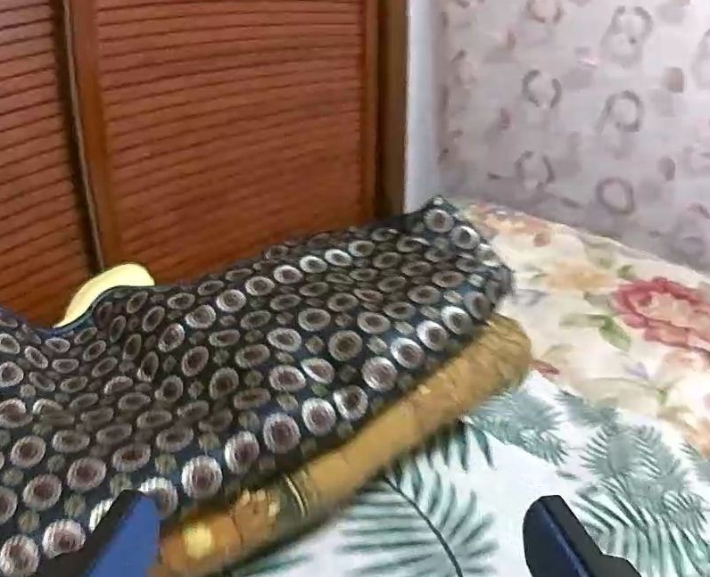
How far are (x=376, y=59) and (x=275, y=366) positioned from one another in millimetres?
1110

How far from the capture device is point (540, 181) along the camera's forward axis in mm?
2005

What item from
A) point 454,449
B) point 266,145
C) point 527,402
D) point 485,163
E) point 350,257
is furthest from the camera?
point 485,163

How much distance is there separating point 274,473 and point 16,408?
0.431 ft

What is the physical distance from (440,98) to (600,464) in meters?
1.837

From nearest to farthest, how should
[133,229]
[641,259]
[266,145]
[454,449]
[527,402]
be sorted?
[454,449], [527,402], [133,229], [266,145], [641,259]

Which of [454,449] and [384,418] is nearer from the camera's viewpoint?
[384,418]

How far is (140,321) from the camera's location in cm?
29.4

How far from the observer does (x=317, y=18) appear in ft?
3.361

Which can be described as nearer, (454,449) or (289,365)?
(289,365)

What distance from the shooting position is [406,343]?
0.898 feet

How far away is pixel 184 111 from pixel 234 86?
117 millimetres

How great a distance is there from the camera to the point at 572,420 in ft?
2.245

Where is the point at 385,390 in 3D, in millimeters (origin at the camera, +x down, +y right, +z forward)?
(48, 15, 255)

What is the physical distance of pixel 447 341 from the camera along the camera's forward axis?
0.286 meters

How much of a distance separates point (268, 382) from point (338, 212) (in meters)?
1.036

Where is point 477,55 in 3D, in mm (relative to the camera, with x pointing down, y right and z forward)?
(-915, 475, 1971)

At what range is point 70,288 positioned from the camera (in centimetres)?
79.3

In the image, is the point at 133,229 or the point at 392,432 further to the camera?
the point at 133,229

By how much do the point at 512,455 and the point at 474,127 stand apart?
78.62 inches

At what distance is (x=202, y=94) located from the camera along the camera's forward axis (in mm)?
868

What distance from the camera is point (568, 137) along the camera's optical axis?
73.73 inches

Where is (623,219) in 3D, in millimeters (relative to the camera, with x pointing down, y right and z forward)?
(-272, 985, 1840)
